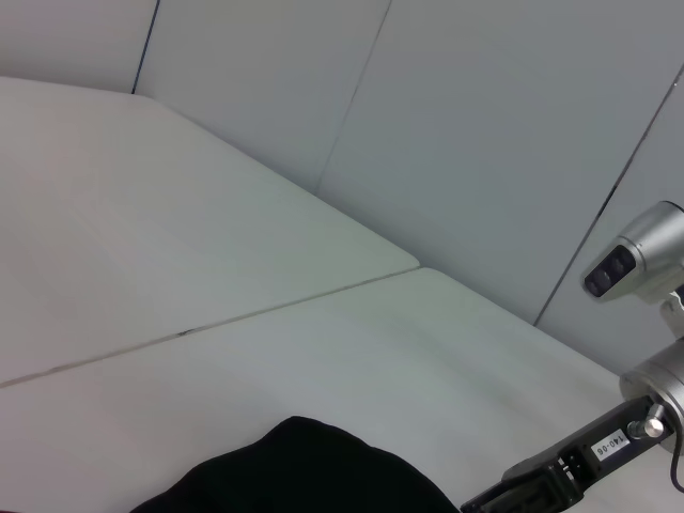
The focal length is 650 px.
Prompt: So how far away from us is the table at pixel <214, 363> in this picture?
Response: around 49.0cm

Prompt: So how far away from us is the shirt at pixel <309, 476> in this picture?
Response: around 41.2cm

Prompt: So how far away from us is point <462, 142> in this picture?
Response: around 89.3cm

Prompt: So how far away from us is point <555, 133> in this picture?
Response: around 83.3cm

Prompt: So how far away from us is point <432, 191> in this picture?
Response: around 92.4cm

